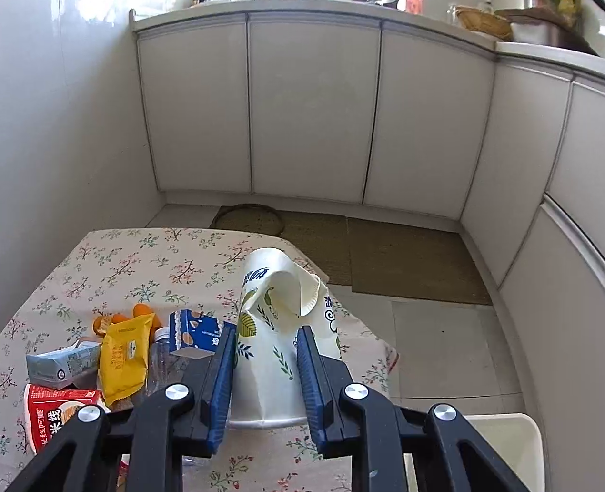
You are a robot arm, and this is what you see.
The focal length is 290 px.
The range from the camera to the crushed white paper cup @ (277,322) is 0.112m.
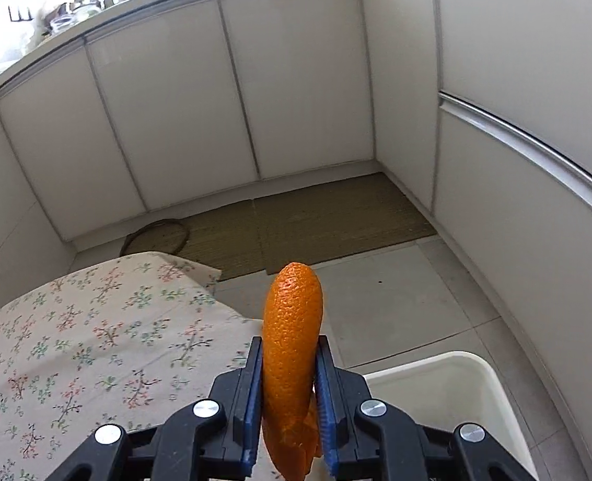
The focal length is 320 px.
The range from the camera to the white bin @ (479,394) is 0.277m.
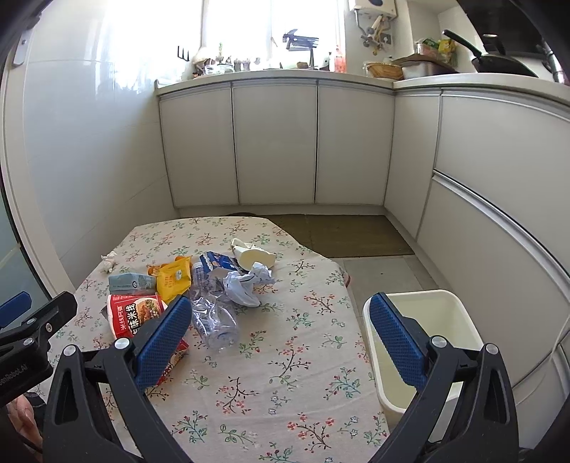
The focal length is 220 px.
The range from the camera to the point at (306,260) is 0.485m.
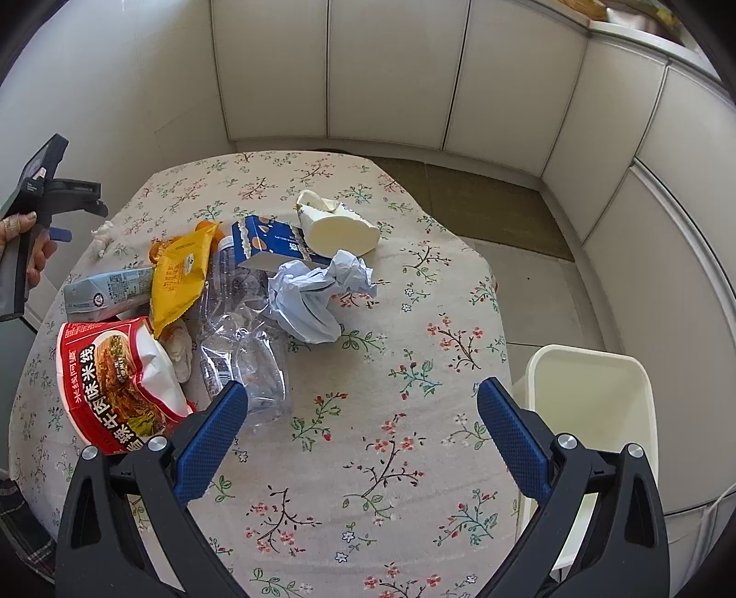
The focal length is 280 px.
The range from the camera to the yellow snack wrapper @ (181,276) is 0.220m.
